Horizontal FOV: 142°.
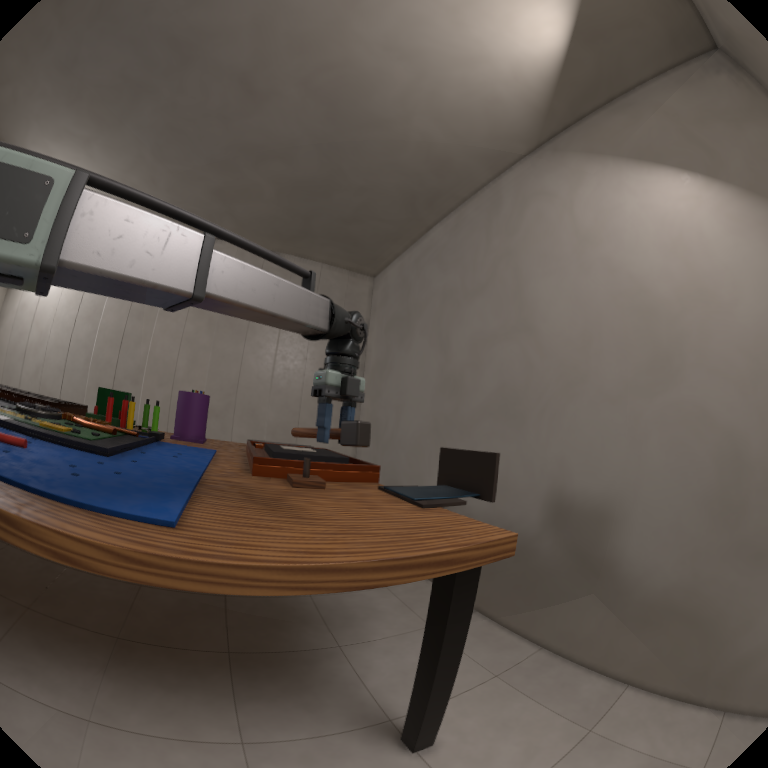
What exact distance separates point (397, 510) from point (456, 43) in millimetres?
1859

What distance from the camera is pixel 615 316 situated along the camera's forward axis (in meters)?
0.943

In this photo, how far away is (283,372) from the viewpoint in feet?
9.026

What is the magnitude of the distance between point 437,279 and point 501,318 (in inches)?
30.50

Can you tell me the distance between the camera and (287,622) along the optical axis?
3.469ft

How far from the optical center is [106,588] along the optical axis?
79.3 centimetres

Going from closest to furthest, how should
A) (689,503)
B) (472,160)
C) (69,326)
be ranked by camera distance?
(689,503) → (472,160) → (69,326)

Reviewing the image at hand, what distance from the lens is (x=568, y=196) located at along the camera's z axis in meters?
1.140

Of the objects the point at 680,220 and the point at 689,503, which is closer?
the point at 689,503

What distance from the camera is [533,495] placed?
117.9cm

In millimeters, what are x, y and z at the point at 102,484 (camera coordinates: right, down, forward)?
(-528, 189, 391)

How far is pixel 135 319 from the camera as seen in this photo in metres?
2.134

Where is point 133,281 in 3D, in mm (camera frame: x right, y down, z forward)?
(-226, -92, 205)

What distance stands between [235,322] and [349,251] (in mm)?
1263

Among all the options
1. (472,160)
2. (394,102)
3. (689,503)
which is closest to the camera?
(689,503)

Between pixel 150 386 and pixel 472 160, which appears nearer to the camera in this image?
pixel 472 160

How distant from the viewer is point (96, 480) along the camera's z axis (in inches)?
15.63

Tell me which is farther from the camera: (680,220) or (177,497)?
(680,220)

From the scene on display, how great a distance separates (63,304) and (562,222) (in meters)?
3.948

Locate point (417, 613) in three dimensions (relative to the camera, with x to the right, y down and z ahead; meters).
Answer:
(0.169, 1.157, 1.263)

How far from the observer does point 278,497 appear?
684mm

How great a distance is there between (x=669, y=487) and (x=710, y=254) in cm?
80.2

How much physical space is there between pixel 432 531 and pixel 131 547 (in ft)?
1.651
